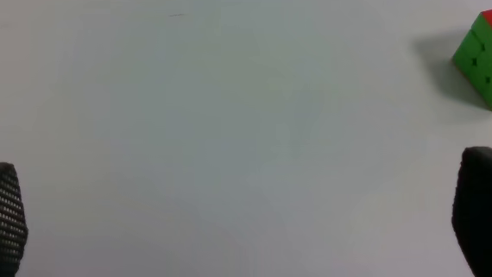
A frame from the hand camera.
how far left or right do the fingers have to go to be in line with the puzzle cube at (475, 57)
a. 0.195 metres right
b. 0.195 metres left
a
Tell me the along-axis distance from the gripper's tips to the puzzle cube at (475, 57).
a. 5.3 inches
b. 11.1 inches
b
